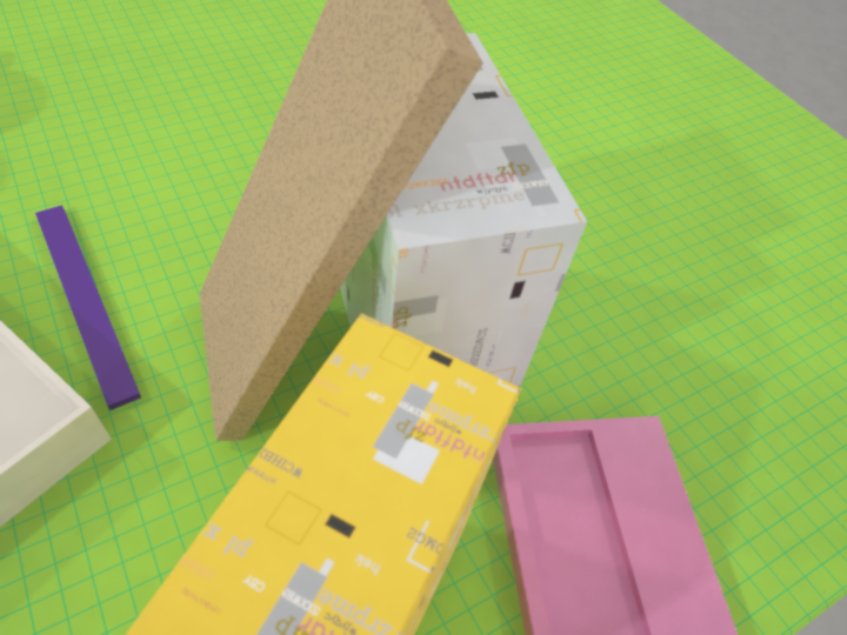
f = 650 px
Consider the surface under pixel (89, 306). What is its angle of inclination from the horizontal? About 0 deg
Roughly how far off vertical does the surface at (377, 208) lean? About 0 deg
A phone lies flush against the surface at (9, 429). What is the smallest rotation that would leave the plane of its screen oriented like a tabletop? About 0 deg
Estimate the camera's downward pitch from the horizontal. About 53 deg
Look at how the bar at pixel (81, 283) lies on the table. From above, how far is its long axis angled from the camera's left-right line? About 59 deg
